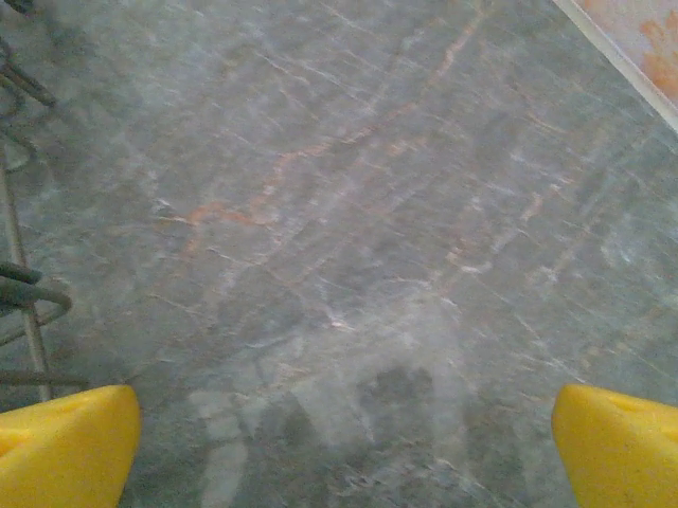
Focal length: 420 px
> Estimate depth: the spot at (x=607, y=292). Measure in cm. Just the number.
16.0
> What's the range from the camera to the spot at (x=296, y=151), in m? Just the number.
0.198
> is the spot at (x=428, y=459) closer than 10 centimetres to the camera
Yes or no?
No.
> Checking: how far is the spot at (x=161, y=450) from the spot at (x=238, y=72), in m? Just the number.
0.183
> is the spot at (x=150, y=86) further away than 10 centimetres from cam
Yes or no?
Yes.
